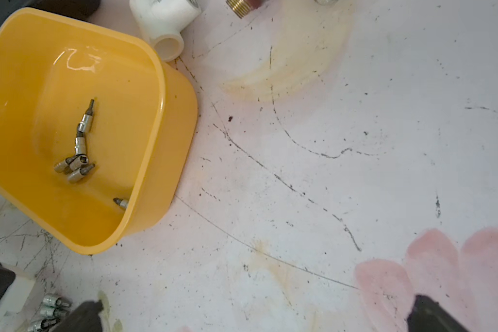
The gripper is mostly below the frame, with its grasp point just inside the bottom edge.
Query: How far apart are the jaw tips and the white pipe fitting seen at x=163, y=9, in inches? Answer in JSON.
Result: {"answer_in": 10.0}
